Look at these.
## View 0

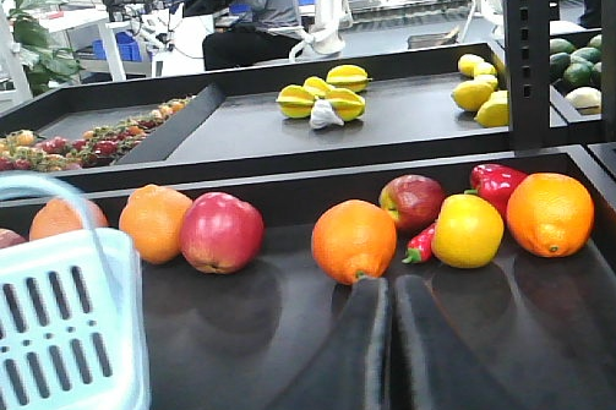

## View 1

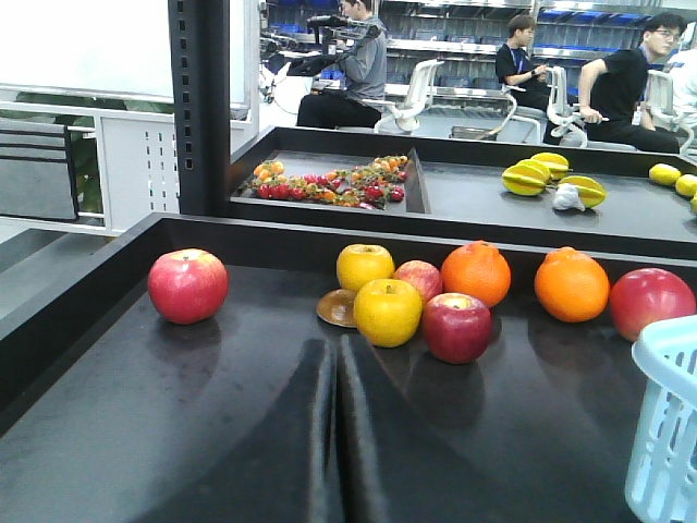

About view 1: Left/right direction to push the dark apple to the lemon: right.
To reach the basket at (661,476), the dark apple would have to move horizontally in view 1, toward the right.
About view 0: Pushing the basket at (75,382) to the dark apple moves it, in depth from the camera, farther
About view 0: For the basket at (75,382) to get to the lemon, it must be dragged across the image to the right.
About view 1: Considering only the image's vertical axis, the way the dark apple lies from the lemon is down.
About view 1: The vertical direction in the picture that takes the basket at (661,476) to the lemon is up.
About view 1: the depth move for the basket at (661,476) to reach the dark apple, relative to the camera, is farther
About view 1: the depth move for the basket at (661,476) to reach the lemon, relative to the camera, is farther
